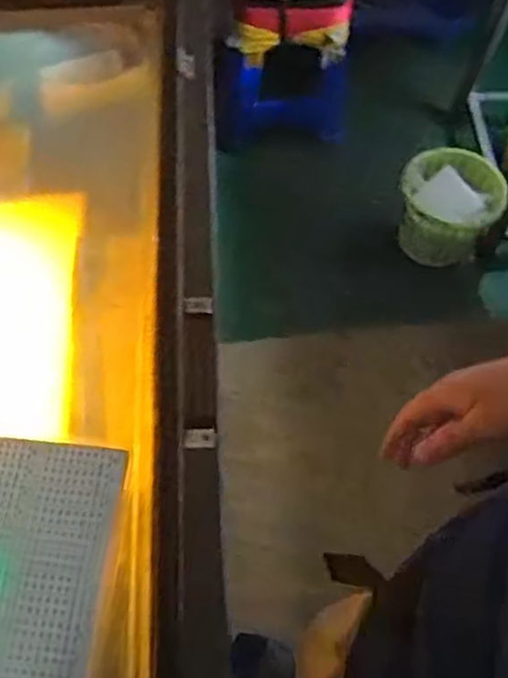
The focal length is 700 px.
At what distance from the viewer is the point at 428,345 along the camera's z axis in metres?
1.685

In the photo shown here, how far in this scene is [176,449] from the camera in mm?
728

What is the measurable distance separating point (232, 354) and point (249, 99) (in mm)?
769

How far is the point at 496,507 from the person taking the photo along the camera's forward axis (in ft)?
1.879

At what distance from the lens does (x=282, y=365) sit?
1597 mm

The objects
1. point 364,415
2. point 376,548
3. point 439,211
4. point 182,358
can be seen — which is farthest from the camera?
point 439,211

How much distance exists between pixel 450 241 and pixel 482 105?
0.483 meters

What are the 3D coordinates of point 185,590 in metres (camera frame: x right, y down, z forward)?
(-0.068, 0.249, 0.692)

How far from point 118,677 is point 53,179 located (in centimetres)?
73.2

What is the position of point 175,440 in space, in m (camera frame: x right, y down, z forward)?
(-0.083, 0.107, 0.730)

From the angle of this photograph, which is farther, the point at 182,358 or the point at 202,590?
the point at 182,358

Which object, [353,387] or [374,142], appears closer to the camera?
[353,387]

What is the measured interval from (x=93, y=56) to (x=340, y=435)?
3.101 feet

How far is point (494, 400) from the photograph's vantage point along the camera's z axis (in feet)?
1.838

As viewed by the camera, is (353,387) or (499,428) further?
(353,387)

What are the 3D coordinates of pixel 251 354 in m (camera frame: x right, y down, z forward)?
(-0.008, 0.035, 1.579)

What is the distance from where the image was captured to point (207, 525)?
72.7cm

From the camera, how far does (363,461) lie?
1576mm

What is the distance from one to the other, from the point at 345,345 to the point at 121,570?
3.484 ft

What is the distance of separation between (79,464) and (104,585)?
12.0cm

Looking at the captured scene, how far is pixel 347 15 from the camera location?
176.5 cm

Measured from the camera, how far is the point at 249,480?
58.22 inches

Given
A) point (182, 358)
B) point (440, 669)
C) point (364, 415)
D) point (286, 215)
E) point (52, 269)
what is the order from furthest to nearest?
point (286, 215) > point (364, 415) > point (52, 269) > point (182, 358) > point (440, 669)
